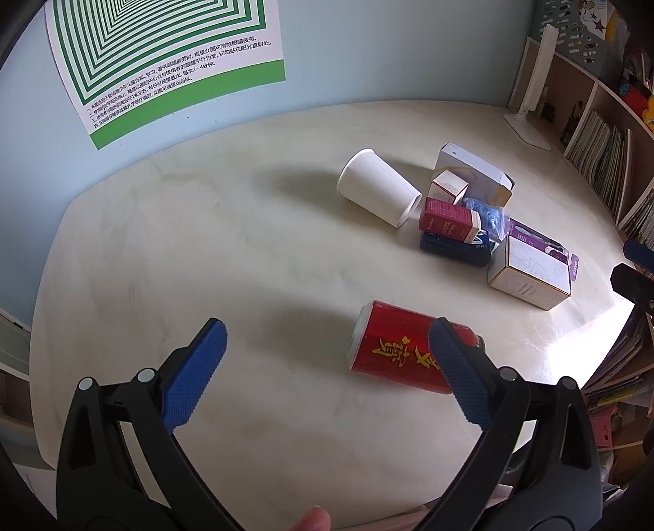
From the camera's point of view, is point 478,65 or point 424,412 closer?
point 424,412

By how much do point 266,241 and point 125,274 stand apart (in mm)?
233

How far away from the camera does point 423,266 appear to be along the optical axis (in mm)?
279

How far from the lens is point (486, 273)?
0.269m

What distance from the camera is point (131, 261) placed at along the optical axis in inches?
11.74

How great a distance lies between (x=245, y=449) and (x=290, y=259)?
21.6 cm

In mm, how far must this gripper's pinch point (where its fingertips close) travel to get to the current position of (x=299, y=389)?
128

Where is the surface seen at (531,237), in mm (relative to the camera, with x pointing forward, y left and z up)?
(275, -291, 26)

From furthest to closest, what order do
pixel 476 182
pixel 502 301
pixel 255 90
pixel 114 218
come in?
pixel 255 90, pixel 114 218, pixel 476 182, pixel 502 301

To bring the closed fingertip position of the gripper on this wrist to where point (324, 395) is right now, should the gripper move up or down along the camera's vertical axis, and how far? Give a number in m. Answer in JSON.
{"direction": "down", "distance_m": 0.096}

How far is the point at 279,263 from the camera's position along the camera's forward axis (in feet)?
0.946

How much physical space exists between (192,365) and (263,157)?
0.387m

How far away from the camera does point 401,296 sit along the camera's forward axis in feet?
0.856

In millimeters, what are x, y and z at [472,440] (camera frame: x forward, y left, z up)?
(172, -146, -186)

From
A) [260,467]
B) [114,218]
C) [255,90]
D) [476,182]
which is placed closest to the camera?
[260,467]

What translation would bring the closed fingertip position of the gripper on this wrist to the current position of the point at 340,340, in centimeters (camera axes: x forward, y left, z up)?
(10.9, -1.2, -4.8)

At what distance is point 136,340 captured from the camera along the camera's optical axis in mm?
237

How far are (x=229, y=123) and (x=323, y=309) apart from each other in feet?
1.521

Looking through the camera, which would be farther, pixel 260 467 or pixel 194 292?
pixel 194 292

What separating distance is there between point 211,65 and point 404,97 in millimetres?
453

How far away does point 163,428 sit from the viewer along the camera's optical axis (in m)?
0.044

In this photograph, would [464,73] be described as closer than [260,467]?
No

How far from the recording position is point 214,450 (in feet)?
0.582

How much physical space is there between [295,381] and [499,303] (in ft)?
0.807

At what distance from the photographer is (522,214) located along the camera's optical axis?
1.046ft

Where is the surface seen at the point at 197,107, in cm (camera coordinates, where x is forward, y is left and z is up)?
(41.4, 27.9, 31.6)

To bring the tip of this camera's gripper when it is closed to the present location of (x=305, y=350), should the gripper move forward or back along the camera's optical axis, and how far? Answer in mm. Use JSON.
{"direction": "forward", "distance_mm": 105}
